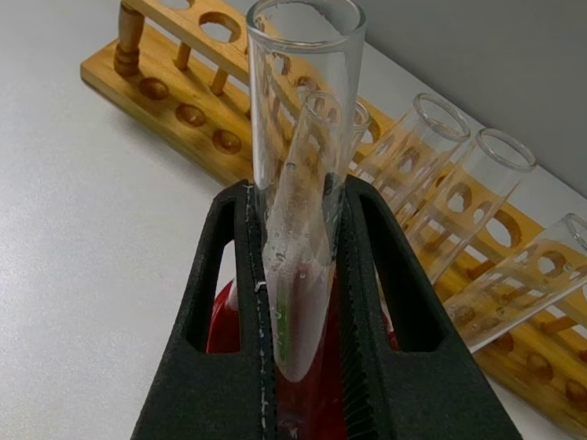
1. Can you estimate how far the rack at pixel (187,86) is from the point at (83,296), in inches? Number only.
6
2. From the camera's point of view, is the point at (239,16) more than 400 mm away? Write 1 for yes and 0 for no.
0
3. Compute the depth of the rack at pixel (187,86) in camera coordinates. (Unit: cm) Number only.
33
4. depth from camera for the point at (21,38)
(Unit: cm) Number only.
32
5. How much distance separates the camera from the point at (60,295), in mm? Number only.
246
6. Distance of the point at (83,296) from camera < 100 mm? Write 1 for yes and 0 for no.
0
